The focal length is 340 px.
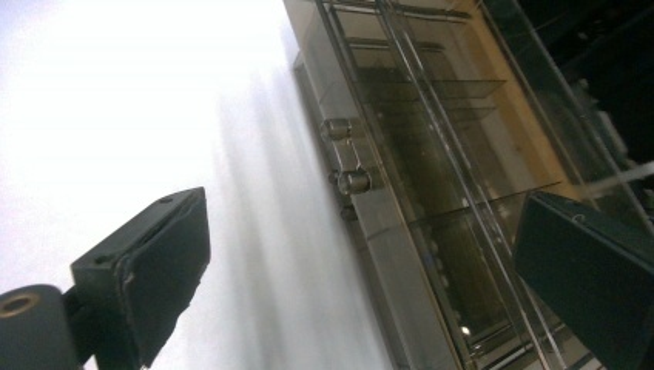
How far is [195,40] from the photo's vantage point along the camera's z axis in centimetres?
23.9

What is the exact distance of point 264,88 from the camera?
0.245 meters

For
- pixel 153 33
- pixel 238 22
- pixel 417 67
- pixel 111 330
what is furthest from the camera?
pixel 238 22

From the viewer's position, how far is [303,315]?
0.645 ft

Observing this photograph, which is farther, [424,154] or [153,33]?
[153,33]

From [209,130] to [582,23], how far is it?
1513mm

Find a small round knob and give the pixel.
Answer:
(353, 181)

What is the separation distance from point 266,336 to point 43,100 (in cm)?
18.2

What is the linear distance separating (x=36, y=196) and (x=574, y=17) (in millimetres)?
1615

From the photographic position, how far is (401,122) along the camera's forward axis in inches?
6.57

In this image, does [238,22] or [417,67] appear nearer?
[417,67]

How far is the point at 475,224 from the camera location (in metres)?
0.142

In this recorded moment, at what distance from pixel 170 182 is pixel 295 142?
0.086 meters

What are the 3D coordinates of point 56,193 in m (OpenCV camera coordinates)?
(-0.140, 0.004, 0.173)

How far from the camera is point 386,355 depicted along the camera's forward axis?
20.6cm

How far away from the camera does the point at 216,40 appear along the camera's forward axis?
0.245m

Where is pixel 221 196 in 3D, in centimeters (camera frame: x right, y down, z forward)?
(-6.4, 0.6, 20.4)

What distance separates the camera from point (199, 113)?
21.9 cm
